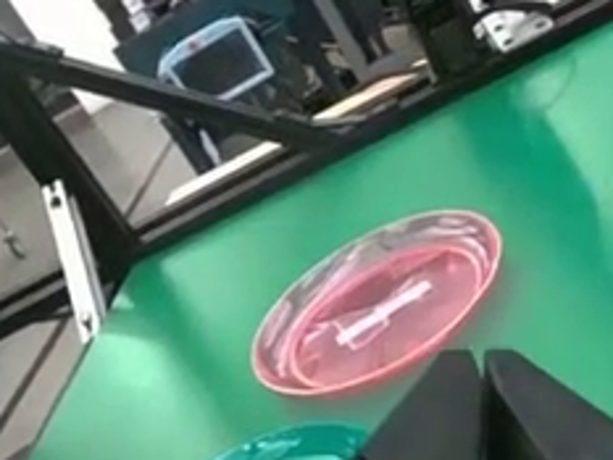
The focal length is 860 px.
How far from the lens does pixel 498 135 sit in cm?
63.0

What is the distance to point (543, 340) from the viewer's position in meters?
0.385

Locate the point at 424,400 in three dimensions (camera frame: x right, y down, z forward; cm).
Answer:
(1.2, 1.8, 8.7)

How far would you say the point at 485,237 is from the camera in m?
0.490

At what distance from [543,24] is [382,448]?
717 mm

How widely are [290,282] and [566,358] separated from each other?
26.7cm

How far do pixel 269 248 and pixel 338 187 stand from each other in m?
0.083

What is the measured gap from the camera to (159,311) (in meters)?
0.691

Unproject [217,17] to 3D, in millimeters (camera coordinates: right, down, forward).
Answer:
(-274, -673, 2733)

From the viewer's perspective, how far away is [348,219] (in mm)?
646

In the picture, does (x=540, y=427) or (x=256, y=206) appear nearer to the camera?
(x=540, y=427)

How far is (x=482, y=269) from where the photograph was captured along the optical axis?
461mm

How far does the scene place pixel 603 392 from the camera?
1.091 ft

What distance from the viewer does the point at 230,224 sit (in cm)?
79.0

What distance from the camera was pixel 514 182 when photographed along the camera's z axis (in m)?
0.544

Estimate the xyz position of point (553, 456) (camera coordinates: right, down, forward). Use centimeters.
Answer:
(2.2, 2.0, 7.2)

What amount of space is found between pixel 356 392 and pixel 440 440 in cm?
35.5

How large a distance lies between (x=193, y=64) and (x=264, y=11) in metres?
0.299

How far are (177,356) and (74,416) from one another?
0.081m
